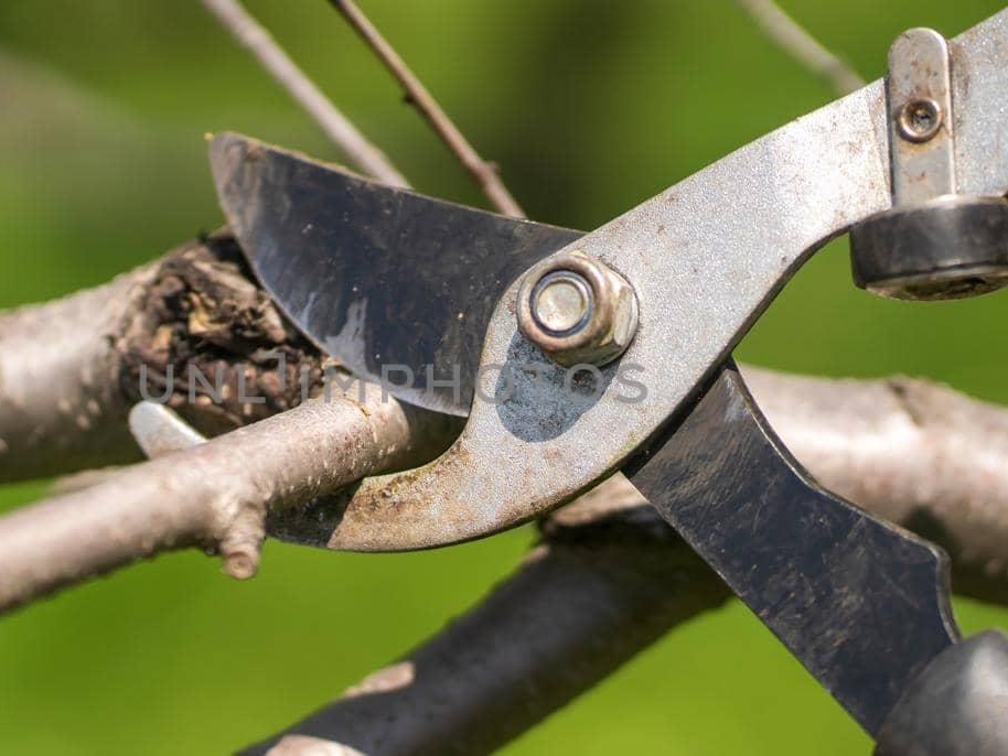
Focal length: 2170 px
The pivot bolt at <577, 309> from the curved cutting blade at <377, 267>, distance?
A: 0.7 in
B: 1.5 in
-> B
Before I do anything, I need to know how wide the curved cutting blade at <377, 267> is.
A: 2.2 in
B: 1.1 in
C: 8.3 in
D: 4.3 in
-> B
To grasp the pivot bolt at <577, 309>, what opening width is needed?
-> 0.7 in
